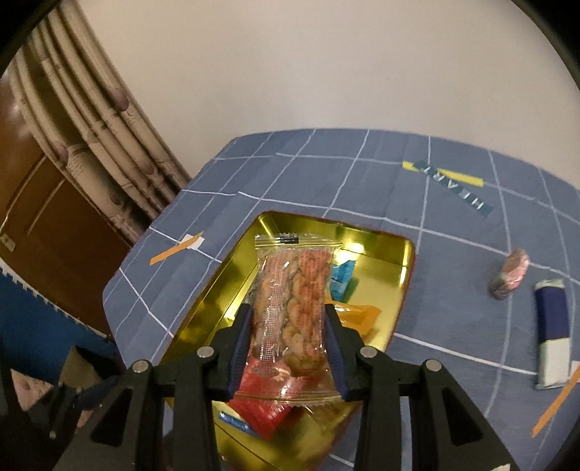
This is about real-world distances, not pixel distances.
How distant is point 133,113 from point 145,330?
3.032ft

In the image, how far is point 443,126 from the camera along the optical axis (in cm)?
28.2

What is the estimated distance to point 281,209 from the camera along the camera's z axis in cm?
32.5

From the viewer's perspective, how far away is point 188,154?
0.824m

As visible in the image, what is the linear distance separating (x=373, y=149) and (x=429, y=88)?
0.541 feet

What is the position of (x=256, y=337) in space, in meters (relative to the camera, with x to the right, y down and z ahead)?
(-0.014, 0.042, 0.102)

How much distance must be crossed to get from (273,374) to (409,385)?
62 mm

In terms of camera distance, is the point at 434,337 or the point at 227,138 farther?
the point at 227,138

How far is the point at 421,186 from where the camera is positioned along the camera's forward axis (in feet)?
0.848

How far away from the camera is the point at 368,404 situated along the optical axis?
0.166ft

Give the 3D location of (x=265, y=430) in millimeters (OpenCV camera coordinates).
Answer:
(-16, 141, 131)

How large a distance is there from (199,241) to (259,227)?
0.438ft

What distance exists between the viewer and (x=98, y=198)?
0.673 metres

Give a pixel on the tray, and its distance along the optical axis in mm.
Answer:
(221, 290), 234 mm

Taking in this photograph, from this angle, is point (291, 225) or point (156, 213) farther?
point (156, 213)

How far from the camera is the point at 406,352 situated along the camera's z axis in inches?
6.27

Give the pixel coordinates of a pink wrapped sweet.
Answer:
(511, 274)

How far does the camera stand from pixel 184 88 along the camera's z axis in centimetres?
50.2

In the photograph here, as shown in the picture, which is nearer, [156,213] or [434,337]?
[434,337]
